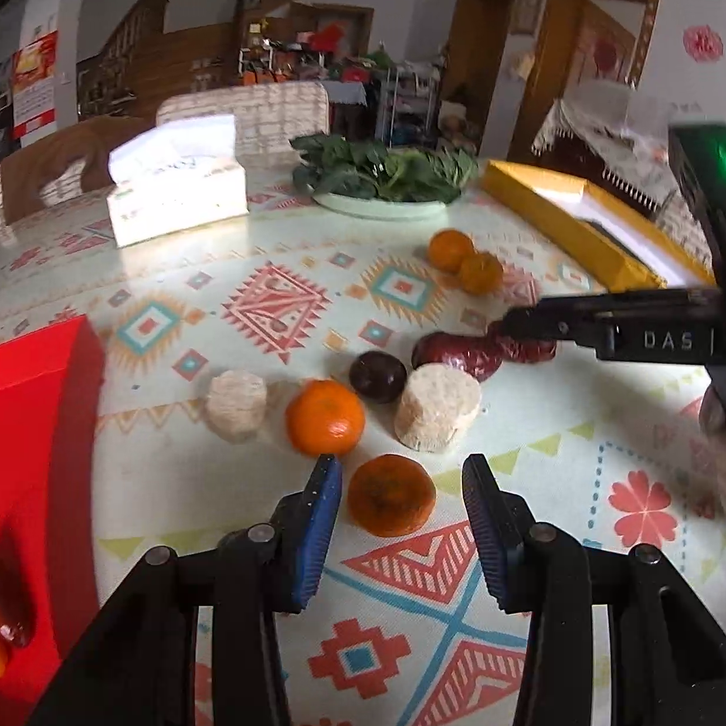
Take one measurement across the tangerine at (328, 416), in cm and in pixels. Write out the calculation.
Real size ≈ 3.3 cm
Opposite edges: (286, 419), (364, 415)
Size in pixels = √((364 - 286)² + (419 - 415)²) = 78 px
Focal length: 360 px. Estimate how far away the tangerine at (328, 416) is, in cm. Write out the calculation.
Depth = focal length × real size / size in pixels = 360 × 3.3 / 78 = 15.2 cm
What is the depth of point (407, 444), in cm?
16.6
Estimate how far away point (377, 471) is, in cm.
12.8
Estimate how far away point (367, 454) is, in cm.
16.2
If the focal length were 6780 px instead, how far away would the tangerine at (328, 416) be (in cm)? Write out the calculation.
Depth = focal length × real size / size in pixels = 6780 × 3.3 / 78 = 286.8 cm
